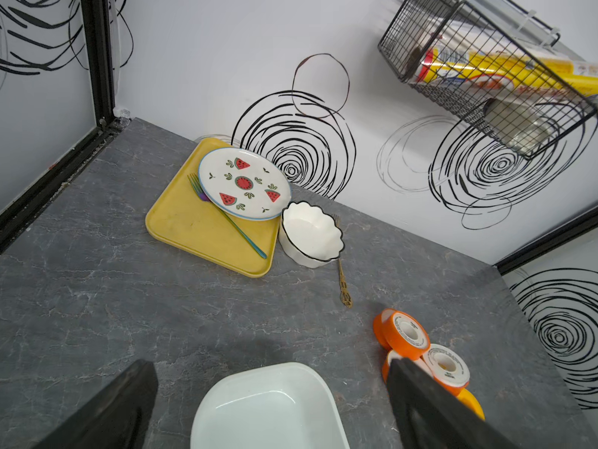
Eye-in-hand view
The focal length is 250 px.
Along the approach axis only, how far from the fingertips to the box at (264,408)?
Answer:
12.7 cm or so.
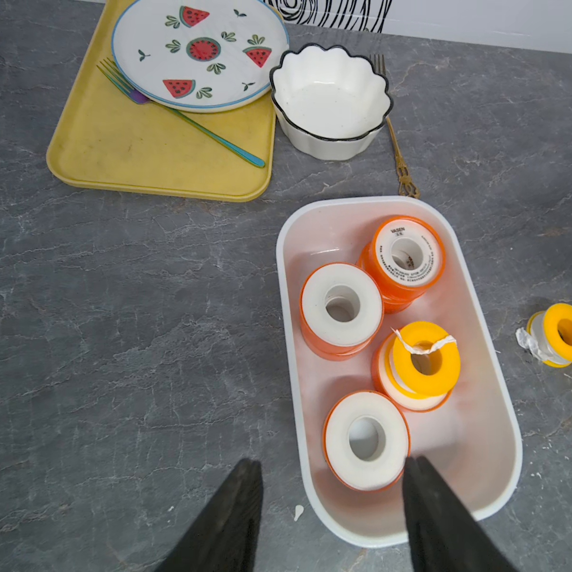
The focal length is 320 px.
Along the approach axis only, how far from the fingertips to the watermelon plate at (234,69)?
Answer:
40.5 cm or so.
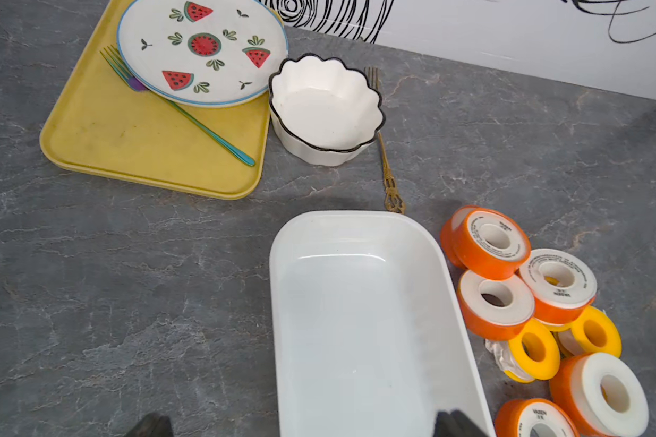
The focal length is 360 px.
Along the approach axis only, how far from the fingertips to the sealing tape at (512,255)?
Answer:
24.4 cm or so.
